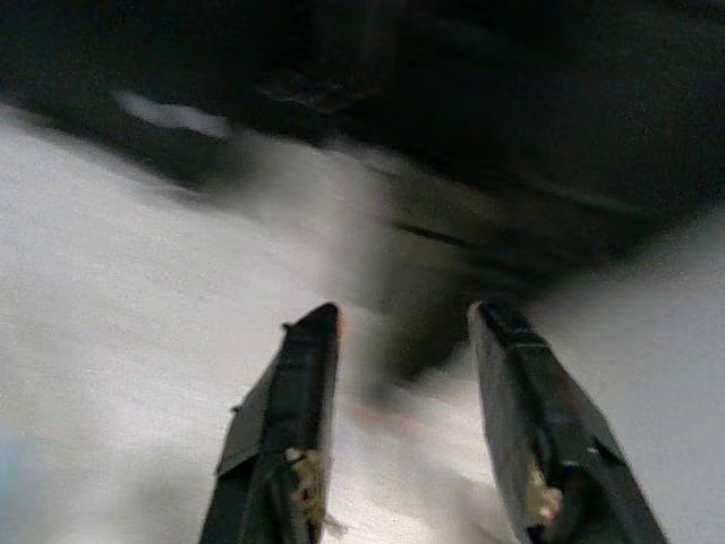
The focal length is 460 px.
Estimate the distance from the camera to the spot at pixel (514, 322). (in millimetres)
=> 88
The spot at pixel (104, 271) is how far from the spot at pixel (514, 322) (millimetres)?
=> 855
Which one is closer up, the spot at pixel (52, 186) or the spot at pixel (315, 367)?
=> spot at pixel (315, 367)
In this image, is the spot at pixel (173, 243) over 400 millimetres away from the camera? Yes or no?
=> Yes.
